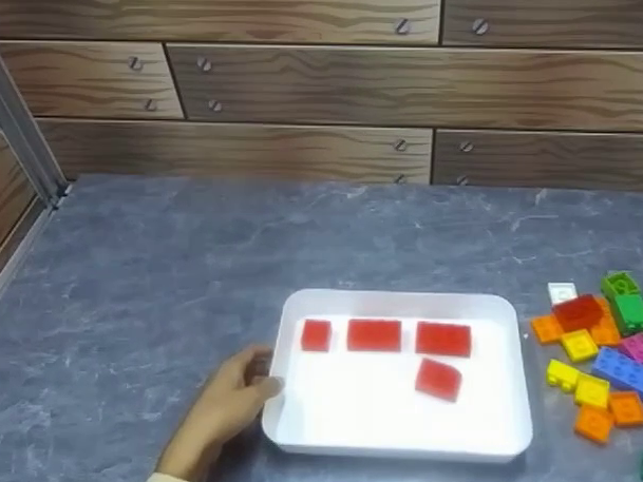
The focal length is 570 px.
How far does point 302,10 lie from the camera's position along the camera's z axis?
68.1 cm

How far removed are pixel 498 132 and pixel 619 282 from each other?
0.253 meters

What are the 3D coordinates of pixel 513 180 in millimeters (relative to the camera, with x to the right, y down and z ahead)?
(286, -90, 828)

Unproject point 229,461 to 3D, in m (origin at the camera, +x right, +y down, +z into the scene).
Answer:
(-0.092, 0.225, 0.619)

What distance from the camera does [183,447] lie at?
532 mm

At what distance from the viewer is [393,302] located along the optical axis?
694 millimetres

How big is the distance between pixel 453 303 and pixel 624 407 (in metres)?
0.210

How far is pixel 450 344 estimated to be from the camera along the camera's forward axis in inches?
26.06

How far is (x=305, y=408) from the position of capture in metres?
0.638

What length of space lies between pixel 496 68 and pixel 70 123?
0.615 metres

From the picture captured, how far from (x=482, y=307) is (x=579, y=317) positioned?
11.8 cm

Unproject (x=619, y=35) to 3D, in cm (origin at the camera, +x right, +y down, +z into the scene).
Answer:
(35.4, -24.5, 63.7)

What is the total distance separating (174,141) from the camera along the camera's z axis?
0.868 meters

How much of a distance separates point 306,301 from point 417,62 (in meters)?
0.330

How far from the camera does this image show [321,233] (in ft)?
2.648

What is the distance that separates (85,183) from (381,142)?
469 millimetres

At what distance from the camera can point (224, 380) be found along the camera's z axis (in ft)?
1.937

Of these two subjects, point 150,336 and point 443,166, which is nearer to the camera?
point 150,336

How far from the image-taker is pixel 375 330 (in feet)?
2.236
